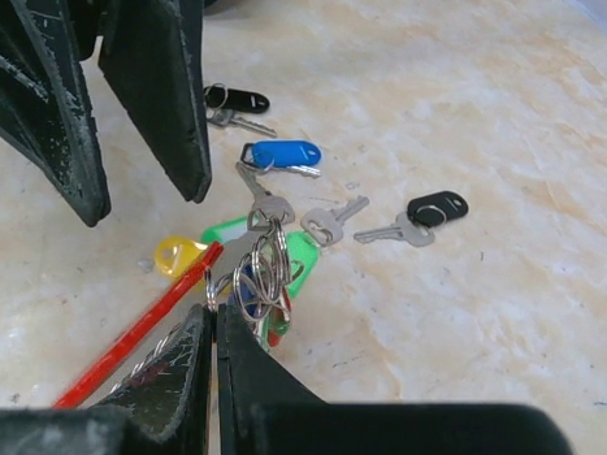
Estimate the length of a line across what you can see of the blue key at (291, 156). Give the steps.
Actual span: about 5.3 cm
Endpoints: (242, 153), (321, 159)
Span in pixels = sqrt((321 - 242)^2 + (159 - 153)^2) = 79 px
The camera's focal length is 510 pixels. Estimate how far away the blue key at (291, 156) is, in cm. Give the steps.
Distance from the camera = focal length * actual span / span in pixels = 510 * 5.3 / 79 = 34.2 cm
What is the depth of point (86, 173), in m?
0.140
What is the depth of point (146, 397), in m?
0.082
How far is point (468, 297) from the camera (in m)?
0.297
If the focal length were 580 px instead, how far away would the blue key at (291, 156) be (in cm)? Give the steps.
Distance from the camera = focal length * actual span / span in pixels = 580 * 5.3 / 79 = 38.9 cm
